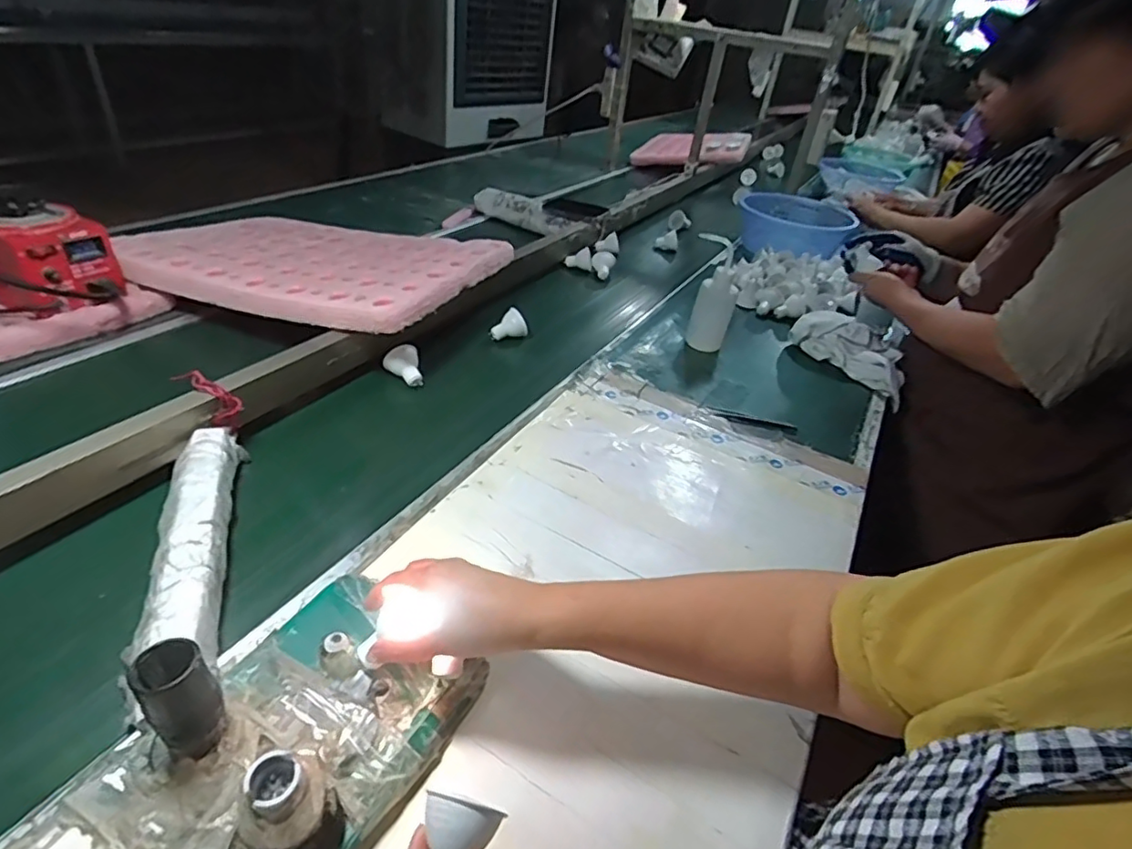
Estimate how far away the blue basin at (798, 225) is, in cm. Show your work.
Edge pixels: (740, 220), (859, 227)
True size ≈ 29.1 cm
Size in the image = √((859 - 740)² + (227 - 220)²) = 119 px
Focal length ≈ 590 px
Distance = focal length × true size / size in the image = 590 × 29.1 / 119 = 144.3 cm
